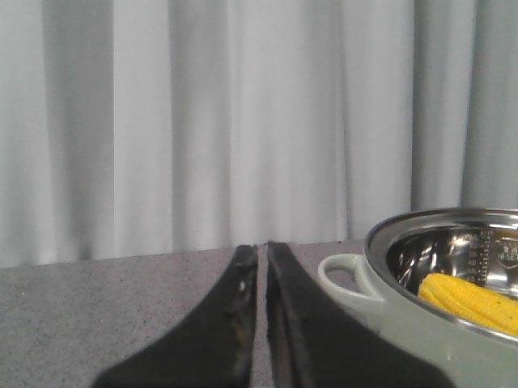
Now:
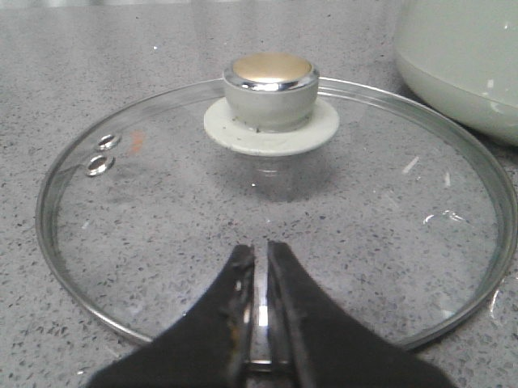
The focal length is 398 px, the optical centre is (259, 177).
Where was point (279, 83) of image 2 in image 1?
out of view
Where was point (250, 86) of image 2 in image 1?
out of view
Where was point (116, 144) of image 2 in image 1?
out of view
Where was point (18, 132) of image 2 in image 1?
out of view
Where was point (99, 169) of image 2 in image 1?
out of view
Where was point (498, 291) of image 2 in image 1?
out of view
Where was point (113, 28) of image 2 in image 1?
[97, 301]
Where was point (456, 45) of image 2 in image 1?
out of view
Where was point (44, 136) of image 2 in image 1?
out of view
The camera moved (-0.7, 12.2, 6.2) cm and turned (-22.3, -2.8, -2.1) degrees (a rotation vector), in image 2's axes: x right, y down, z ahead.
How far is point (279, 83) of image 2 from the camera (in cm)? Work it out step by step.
Same point in image 1: out of view, so can't triangulate
Depth by eye: about 17.9 cm
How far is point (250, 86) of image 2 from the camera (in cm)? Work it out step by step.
Same point in image 1: out of view, so can't triangulate
Depth by eye: about 17.9 cm
